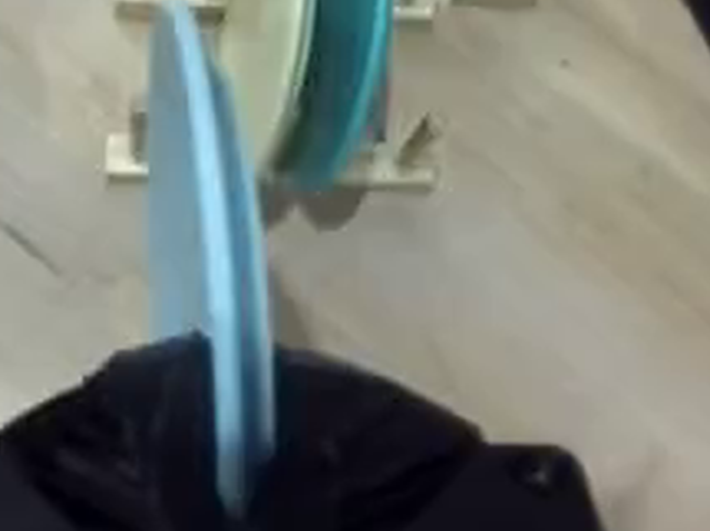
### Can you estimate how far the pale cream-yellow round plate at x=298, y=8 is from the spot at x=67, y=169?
roughly 134 mm

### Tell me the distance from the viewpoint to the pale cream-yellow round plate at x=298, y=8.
roughly 376 mm

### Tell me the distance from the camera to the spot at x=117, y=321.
roughly 453 mm

